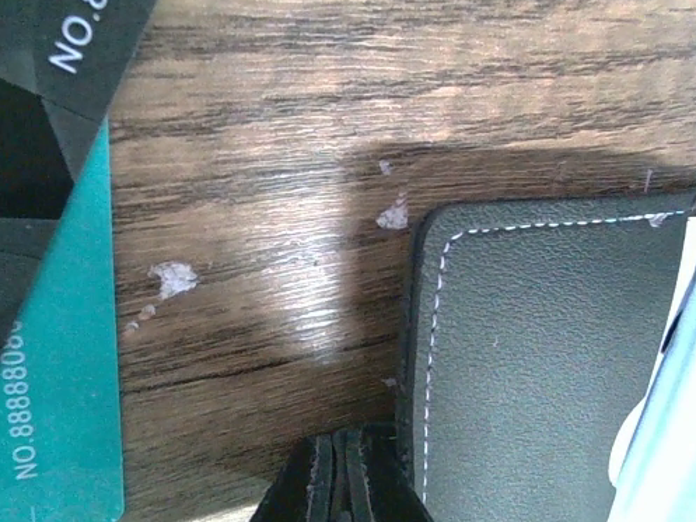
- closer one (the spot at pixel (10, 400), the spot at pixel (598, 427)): the spot at pixel (10, 400)
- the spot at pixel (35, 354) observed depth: 6.8 cm
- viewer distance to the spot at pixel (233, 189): 7.1 cm
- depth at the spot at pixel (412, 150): 8.0 cm
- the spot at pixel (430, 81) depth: 7.7 cm
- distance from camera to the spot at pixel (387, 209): 8.2 cm
